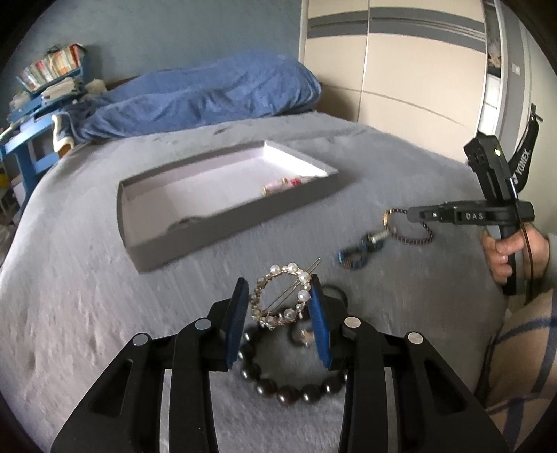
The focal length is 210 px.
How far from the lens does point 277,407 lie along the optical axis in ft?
0.334

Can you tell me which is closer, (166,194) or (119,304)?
(119,304)

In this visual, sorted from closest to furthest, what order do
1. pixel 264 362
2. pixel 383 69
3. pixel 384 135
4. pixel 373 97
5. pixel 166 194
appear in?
pixel 264 362 → pixel 166 194 → pixel 384 135 → pixel 383 69 → pixel 373 97

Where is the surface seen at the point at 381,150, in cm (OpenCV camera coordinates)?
(29.9, -23.2, 54.5)

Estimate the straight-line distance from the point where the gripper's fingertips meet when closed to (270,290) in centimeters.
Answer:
5.2

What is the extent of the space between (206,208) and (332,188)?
0.598 feet

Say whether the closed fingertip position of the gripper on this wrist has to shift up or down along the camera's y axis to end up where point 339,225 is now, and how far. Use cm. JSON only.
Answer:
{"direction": "up", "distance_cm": 4.0}

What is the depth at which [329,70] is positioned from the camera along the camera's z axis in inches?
57.10

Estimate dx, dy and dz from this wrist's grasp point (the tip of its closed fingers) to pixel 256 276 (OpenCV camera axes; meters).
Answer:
(-0.020, 0.007, 0.060)

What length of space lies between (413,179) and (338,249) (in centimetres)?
32.1

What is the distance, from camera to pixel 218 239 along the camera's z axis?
0.222 meters

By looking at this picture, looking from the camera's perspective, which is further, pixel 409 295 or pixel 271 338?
pixel 409 295

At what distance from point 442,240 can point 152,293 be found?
0.356 meters

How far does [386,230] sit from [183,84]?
1.156m

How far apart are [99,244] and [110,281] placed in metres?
0.079

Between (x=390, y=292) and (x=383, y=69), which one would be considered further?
(x=383, y=69)

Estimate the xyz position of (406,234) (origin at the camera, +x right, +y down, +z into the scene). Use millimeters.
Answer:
(168, 6, 246)

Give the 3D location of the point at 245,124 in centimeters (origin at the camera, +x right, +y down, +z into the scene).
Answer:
(-12.8, -40.5, 74.3)

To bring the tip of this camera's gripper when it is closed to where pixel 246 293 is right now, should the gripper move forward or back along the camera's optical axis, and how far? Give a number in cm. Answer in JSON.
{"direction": "back", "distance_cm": 1.8}

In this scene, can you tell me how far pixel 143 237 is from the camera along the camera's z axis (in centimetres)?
22.1

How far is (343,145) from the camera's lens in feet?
1.819

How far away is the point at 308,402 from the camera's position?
0.341ft

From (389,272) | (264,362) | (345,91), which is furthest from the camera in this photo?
(345,91)

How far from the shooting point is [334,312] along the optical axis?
85 millimetres

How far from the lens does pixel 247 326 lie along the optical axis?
5.91 inches

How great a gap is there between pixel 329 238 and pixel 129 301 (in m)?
0.218

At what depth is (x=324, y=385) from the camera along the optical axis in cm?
10.9
